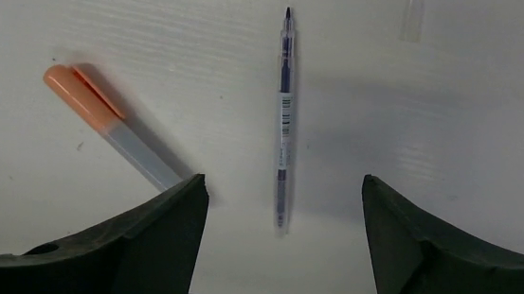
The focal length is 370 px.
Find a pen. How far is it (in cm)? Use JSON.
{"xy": [67, 82], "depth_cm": 20.1}
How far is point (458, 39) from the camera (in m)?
0.20
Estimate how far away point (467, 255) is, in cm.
7.2
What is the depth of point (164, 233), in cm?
10.4
